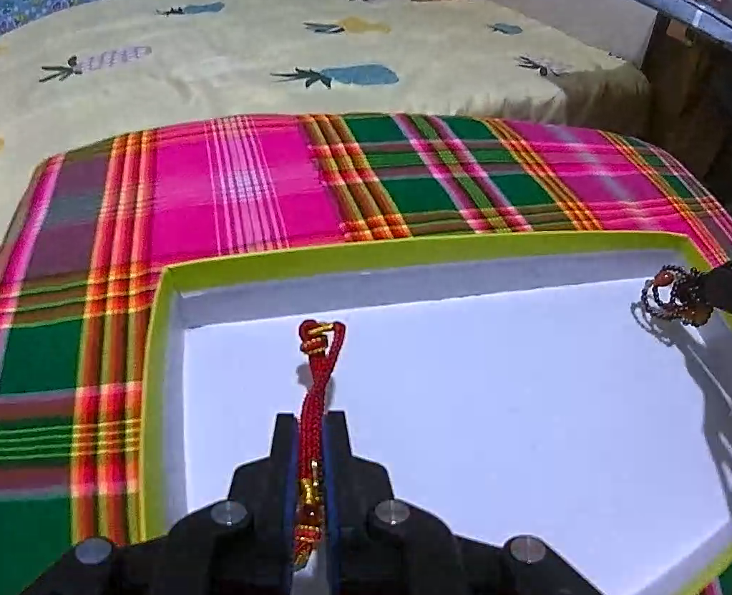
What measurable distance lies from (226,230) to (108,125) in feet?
1.111

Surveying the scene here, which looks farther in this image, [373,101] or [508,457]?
[373,101]

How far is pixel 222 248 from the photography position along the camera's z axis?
0.195m

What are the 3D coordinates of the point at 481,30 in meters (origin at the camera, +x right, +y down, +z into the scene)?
(0.306, -0.653, 0.917)

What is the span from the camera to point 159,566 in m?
0.052

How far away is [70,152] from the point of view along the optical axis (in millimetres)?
235

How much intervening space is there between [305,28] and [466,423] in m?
0.803

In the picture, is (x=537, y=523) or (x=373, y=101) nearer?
(x=537, y=523)

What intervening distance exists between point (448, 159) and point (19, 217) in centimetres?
26.8

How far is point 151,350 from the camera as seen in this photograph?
11.8cm

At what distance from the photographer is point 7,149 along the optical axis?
36.2 centimetres

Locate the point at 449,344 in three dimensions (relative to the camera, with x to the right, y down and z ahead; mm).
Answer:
(34, 18, 175)

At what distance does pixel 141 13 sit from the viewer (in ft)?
2.542

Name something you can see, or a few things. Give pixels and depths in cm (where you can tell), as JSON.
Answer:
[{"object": "yellow pineapple sheet", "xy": [207, 57], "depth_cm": 57.4}, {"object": "red cord bracelet", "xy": [317, 385]}]

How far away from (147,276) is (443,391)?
13.4 cm

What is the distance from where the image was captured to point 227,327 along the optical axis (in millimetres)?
163

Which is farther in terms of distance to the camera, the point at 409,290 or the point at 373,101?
the point at 373,101

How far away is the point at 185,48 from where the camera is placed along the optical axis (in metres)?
0.605
